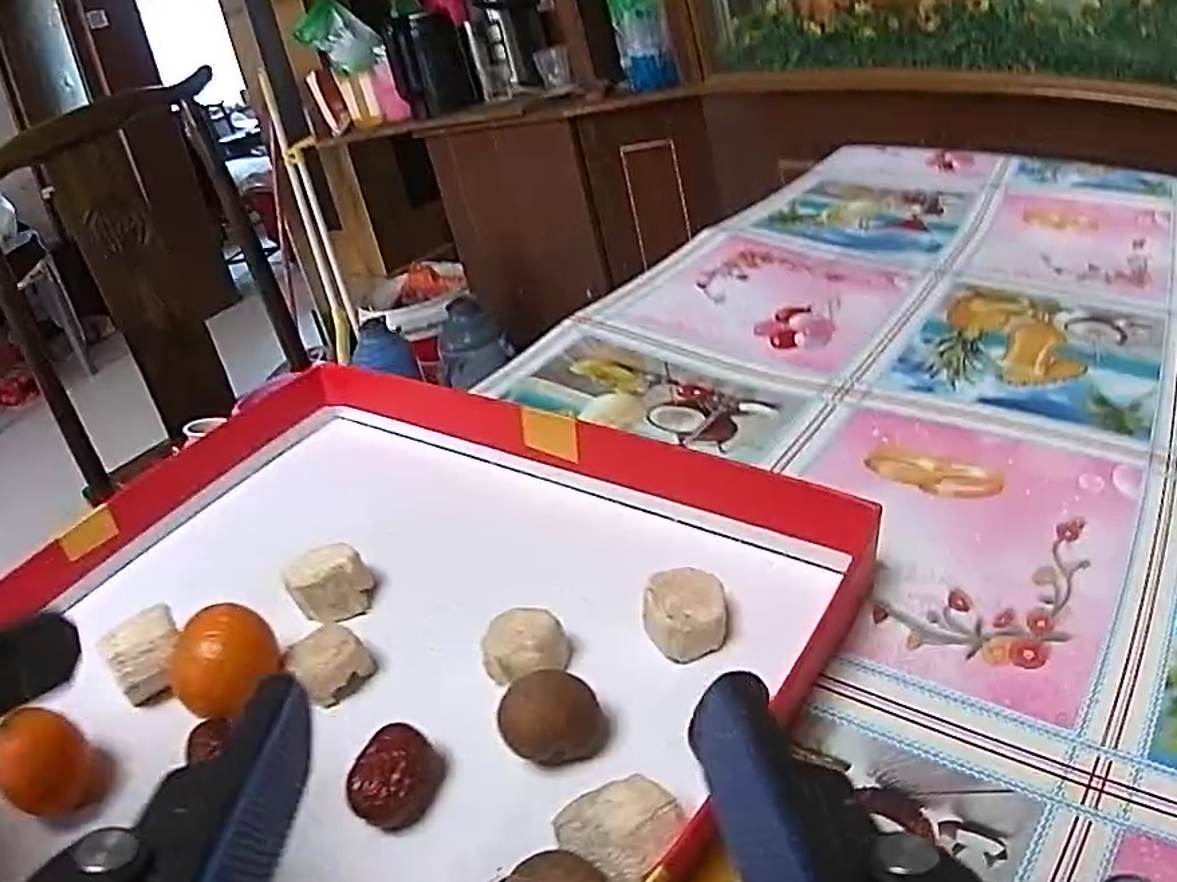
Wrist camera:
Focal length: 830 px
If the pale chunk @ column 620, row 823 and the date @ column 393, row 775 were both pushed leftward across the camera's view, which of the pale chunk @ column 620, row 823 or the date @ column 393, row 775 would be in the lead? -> The date
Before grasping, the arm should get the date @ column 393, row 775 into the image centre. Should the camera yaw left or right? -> Left
